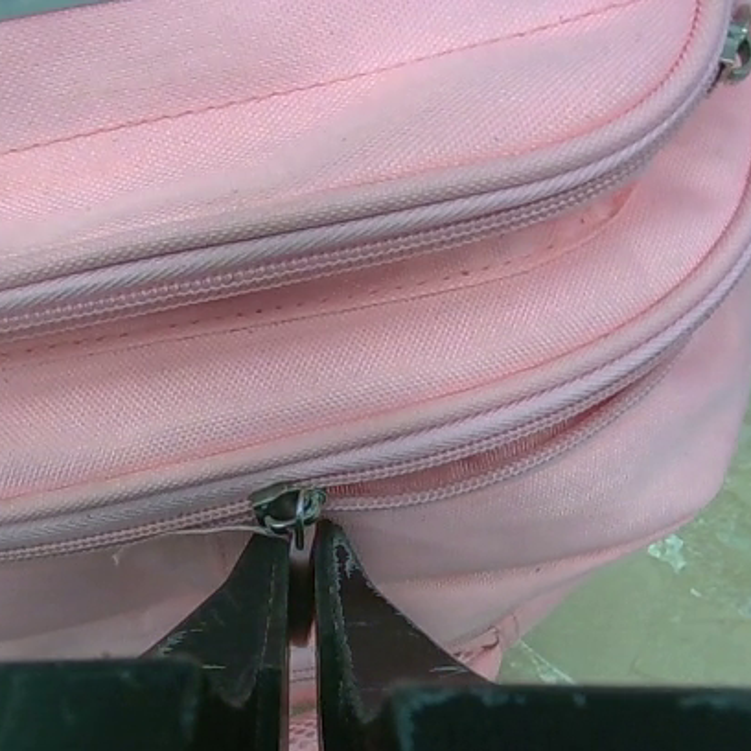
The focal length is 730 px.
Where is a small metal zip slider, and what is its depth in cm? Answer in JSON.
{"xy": [286, 510], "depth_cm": 12.5}
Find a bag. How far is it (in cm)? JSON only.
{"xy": [78, 275], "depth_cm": 11.1}
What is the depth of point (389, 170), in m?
0.105
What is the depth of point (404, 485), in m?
0.128
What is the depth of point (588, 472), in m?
0.132
